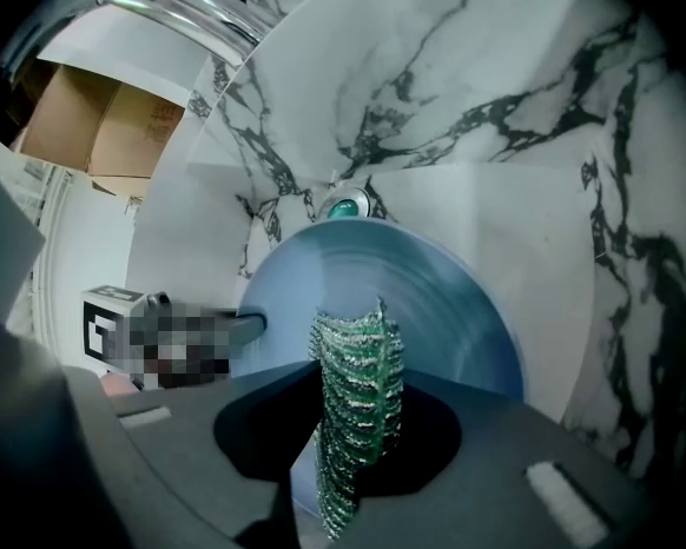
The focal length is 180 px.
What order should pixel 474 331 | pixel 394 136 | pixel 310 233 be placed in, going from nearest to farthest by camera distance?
1. pixel 474 331
2. pixel 394 136
3. pixel 310 233

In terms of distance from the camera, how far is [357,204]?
15.6cm

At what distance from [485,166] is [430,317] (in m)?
0.114

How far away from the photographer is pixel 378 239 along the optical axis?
108 millimetres

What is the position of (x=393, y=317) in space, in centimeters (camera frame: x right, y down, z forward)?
(3.3, 2.9, 11.4)

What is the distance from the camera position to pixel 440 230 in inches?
4.38

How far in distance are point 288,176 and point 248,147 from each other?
2.13 inches

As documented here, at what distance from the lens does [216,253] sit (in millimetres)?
241

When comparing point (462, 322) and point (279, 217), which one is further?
point (279, 217)

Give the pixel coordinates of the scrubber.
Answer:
[357, 381]

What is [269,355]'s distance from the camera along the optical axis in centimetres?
17.6

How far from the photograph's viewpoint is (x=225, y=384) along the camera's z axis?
6.1 cm

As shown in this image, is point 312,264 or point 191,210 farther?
point 191,210

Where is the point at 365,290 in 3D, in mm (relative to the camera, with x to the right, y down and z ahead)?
(17, 12, 129)

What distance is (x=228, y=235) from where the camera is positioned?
253 mm

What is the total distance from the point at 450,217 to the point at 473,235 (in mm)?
20

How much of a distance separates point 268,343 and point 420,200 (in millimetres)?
202

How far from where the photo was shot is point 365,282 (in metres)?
0.129
